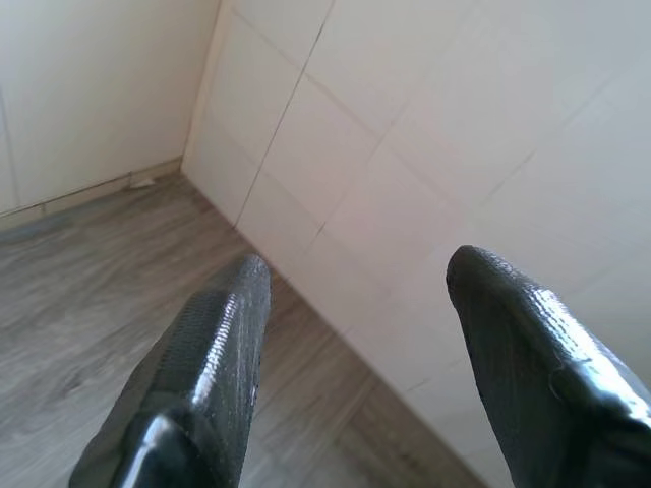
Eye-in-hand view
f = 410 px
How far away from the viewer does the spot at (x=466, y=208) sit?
About 699 mm.
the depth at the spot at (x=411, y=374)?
About 942 mm.
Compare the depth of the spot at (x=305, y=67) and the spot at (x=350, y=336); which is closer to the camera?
The spot at (x=305, y=67).
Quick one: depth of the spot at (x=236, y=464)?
About 69 mm.
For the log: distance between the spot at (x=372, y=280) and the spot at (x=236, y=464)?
About 828 mm.
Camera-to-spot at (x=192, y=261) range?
About 932 mm.
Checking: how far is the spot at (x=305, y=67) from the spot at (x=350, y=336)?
About 615 mm.
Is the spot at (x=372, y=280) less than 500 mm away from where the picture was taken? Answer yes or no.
No.
